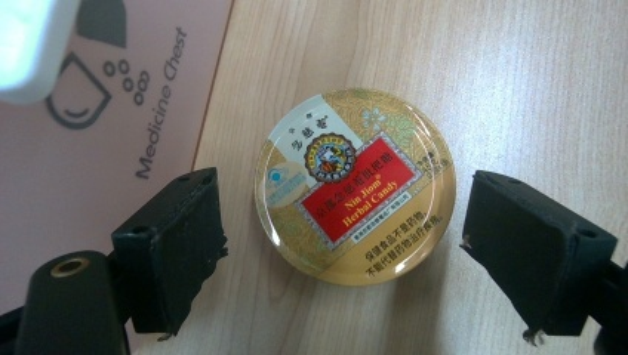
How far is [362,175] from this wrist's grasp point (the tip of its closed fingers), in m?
0.01

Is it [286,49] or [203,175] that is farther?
[286,49]

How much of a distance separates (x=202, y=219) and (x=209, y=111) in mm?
84

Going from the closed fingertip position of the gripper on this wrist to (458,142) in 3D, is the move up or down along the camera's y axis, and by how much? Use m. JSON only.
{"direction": "up", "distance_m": 0.022}

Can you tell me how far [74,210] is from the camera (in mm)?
88

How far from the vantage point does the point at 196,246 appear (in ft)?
0.26

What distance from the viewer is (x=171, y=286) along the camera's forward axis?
68 millimetres

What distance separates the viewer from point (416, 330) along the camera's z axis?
0.12 metres

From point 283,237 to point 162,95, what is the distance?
0.07 m

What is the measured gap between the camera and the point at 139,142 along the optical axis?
0.11 metres

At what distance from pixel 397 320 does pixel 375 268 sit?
34 mm

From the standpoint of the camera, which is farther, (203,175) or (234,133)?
(234,133)

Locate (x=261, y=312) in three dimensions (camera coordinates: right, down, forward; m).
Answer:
(-0.022, 0.056, 0.133)

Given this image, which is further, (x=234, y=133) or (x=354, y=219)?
(x=234, y=133)

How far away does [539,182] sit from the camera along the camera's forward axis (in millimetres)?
126

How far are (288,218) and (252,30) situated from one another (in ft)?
0.32

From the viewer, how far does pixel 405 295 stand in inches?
4.98

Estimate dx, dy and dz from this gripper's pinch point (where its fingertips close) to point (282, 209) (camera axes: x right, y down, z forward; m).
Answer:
(-0.021, 0.004, 0.002)

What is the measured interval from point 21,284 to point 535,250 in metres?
0.12

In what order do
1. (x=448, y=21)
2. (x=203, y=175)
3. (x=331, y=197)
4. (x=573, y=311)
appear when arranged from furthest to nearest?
(x=448, y=21), (x=331, y=197), (x=203, y=175), (x=573, y=311)

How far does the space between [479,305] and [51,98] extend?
15.0 centimetres

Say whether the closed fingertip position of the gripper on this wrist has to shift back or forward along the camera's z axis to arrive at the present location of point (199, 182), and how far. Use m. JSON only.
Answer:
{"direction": "back", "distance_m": 0.026}

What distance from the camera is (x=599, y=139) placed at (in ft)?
0.41

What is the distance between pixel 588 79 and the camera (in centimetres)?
12.8

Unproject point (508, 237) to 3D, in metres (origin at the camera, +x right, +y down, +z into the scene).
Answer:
(0.048, 0.015, 0.079)

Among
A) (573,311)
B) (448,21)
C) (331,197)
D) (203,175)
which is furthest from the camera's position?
(448,21)

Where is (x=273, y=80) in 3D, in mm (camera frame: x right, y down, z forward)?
(-19, -45, 150)
